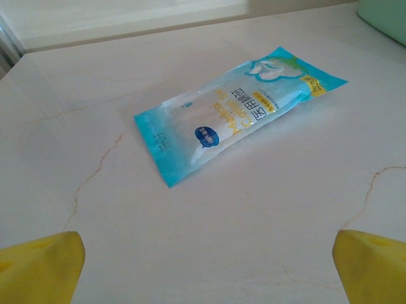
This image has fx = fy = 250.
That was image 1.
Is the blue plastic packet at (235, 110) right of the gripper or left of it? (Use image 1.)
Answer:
Right, judging by the image.
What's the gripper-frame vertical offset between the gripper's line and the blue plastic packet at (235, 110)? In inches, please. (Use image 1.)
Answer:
Move 0.4 inches up.
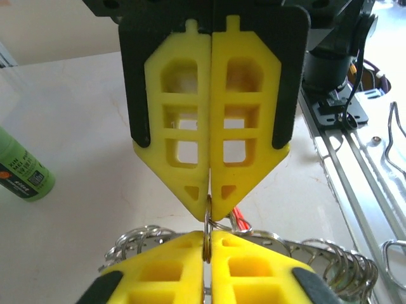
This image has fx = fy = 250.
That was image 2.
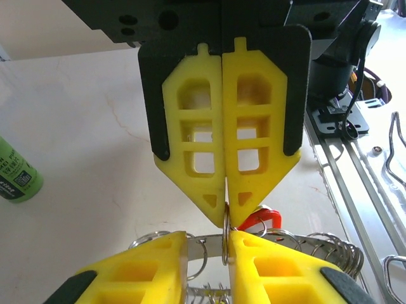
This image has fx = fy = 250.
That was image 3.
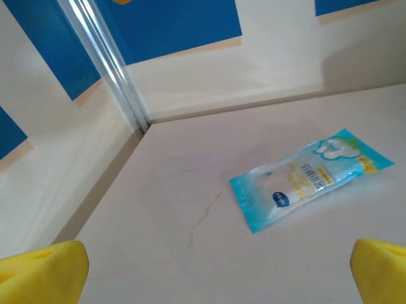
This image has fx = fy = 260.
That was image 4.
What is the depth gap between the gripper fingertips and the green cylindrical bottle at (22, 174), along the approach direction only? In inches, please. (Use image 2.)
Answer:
I'd say 7.8 inches.
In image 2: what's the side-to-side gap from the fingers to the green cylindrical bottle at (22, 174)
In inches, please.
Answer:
Probably 9.1 inches to the left.
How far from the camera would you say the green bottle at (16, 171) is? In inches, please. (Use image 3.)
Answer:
The depth is 11.9 inches.
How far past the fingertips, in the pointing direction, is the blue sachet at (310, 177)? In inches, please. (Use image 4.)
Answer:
Around 7.8 inches to go.
